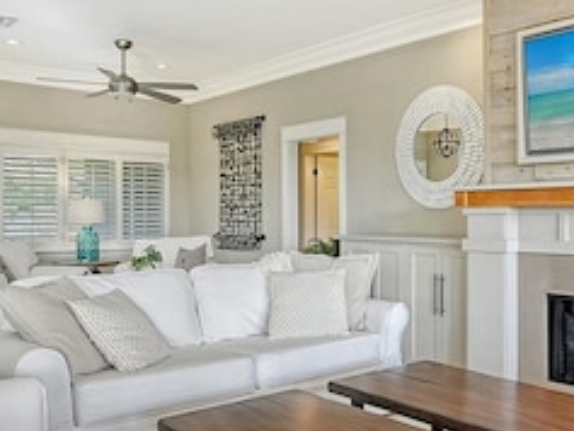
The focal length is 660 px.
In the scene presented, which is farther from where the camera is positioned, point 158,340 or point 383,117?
point 383,117

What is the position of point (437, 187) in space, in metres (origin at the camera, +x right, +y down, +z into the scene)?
(1.19, -0.22, 4.95)

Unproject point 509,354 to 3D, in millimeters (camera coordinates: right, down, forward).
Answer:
(1343, 828, 3757)

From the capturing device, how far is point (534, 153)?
359 cm

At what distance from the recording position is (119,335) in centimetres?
324

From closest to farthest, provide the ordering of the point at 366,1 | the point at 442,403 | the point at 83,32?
the point at 442,403 → the point at 366,1 → the point at 83,32

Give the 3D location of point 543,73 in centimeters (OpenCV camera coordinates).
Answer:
(147, -80, 352)

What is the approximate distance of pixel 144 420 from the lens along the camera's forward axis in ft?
10.0

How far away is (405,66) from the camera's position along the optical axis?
5236 millimetres

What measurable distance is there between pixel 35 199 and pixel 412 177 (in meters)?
4.38

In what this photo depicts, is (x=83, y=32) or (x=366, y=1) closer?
(x=366, y=1)

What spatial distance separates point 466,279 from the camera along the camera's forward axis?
432 cm

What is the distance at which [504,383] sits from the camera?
2.69m

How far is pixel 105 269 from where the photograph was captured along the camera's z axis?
23.0ft

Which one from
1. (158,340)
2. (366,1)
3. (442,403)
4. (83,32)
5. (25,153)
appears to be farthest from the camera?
(25,153)

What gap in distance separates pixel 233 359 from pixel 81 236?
168 inches

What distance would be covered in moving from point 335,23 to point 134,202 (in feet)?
12.9

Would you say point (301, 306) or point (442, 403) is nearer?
point (442, 403)

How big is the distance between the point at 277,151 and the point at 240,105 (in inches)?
35.8

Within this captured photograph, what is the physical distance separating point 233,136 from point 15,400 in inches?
205

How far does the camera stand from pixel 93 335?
10.6 feet

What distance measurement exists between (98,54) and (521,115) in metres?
4.41

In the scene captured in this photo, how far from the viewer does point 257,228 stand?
702 cm
